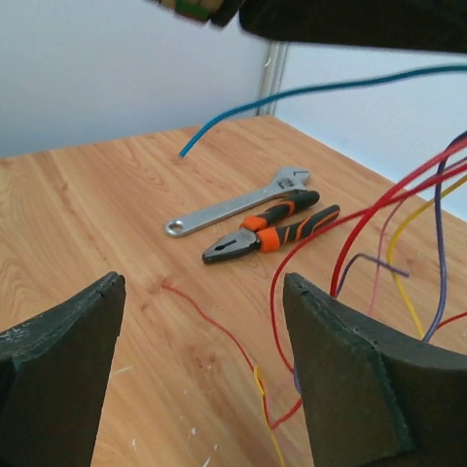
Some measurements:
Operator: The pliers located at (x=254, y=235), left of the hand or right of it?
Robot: right
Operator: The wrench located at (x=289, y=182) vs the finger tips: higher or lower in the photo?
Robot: higher
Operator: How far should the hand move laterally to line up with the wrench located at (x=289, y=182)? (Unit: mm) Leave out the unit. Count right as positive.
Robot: +123
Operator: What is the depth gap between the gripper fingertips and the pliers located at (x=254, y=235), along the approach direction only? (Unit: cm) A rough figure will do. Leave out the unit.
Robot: 18
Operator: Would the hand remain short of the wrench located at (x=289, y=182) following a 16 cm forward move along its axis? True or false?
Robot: true
